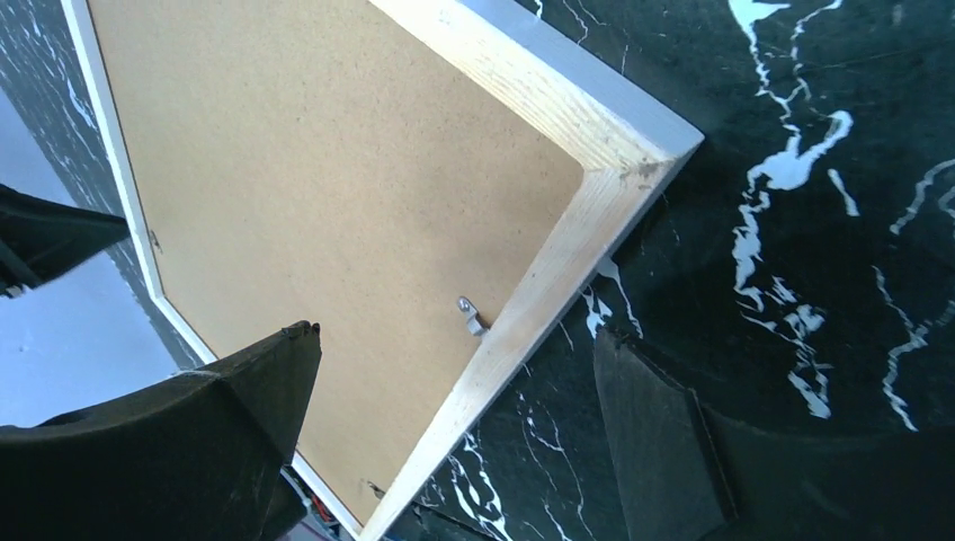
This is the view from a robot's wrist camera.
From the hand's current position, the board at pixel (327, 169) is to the left.
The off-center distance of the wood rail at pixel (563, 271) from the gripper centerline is 3.5 cm right.
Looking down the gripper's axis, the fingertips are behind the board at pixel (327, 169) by 9.6 cm.
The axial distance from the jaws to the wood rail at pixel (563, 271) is 1.9 cm.
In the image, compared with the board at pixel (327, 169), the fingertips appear lower.
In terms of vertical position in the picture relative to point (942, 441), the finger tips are further up.
